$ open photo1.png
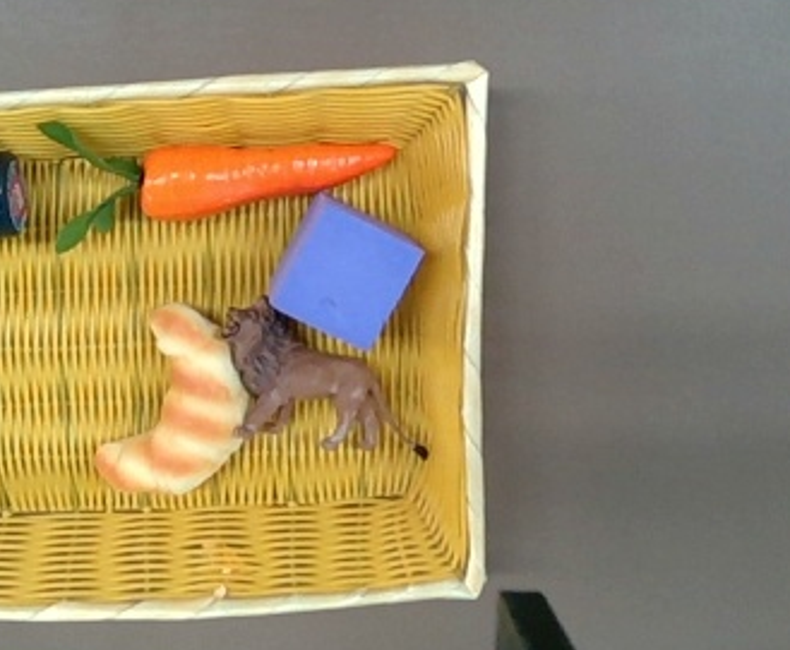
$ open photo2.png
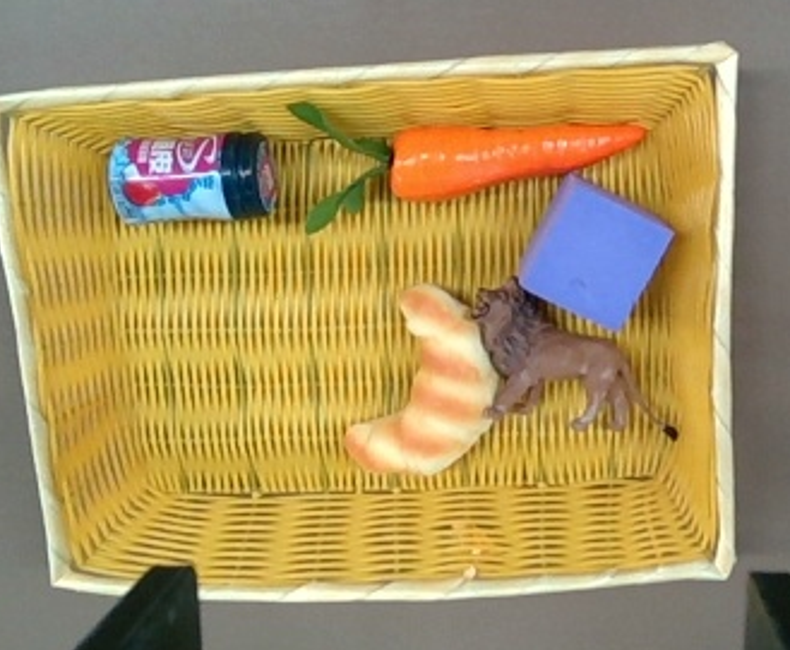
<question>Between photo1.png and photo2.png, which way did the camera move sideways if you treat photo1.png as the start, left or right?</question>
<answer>Left.</answer>
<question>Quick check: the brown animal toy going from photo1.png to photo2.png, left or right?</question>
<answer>Right.</answer>
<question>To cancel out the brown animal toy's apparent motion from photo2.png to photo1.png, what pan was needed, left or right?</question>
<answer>Left.</answer>
